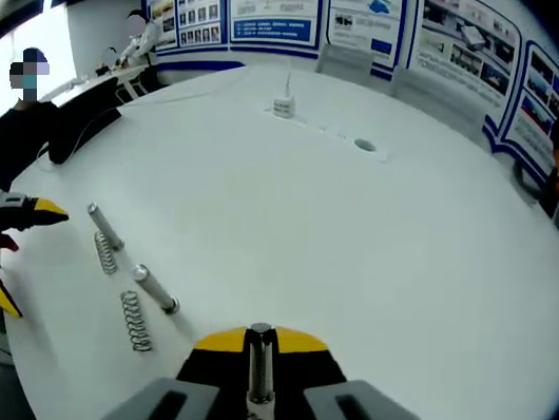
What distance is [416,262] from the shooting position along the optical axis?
0.20 meters

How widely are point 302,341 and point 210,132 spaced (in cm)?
35.7

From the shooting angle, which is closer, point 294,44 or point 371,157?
point 371,157

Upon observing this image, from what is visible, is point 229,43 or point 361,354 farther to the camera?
point 229,43

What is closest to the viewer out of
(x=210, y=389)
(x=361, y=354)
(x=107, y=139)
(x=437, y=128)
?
(x=210, y=389)

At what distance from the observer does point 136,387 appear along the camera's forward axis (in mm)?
98

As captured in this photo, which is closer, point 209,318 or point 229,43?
point 209,318

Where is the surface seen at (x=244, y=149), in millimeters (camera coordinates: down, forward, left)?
(-91, 320, 51)

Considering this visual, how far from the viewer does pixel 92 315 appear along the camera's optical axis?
0.13 meters

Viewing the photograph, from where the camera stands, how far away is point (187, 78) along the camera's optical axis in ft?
9.45

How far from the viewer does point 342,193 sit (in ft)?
0.87

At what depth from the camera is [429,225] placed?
0.793 ft

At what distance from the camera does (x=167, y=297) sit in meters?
0.14

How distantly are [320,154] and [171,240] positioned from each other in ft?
0.78

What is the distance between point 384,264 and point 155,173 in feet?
0.99

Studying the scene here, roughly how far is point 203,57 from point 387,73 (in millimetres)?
2407

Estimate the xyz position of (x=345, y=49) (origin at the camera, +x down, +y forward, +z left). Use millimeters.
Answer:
(-1295, 1390, -553)

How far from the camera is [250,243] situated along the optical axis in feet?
0.67

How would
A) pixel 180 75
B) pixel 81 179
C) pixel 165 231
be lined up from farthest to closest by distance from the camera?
pixel 180 75 > pixel 81 179 > pixel 165 231

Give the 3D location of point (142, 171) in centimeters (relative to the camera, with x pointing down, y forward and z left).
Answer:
(-5.9, 27.4, 19.5)

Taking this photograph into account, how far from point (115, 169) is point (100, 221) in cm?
17.6

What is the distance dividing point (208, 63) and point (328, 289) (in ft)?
10.80

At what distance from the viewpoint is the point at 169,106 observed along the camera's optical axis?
0.47 m
